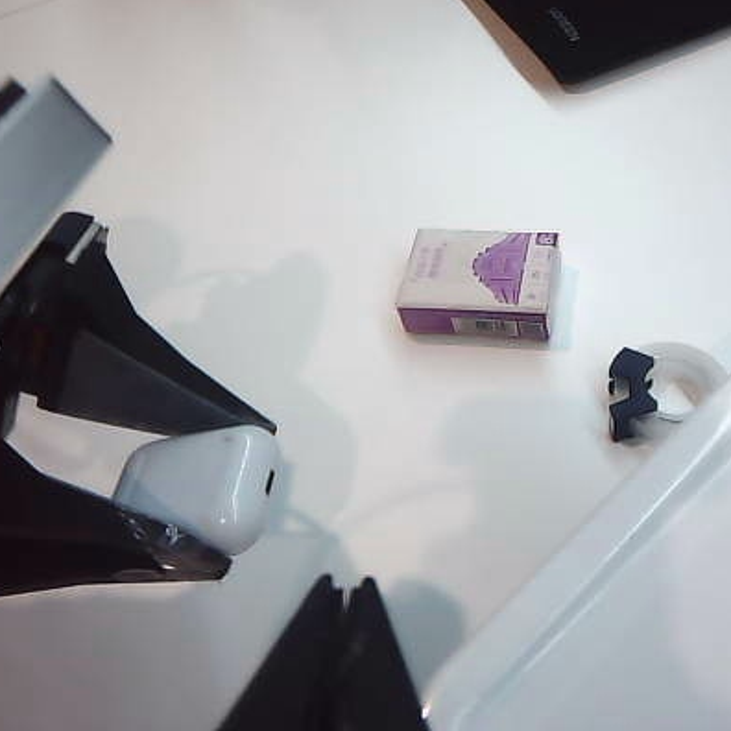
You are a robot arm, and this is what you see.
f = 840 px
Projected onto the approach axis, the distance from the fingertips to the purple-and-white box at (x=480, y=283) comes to 28.4 cm.
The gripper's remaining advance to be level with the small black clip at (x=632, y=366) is 23.8 cm.
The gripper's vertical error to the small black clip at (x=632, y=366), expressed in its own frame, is 14.3 cm down.
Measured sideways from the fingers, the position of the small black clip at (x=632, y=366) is 9.4 cm to the right.
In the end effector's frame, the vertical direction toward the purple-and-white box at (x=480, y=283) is down.
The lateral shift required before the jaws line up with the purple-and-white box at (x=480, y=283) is 2.9 cm to the right.
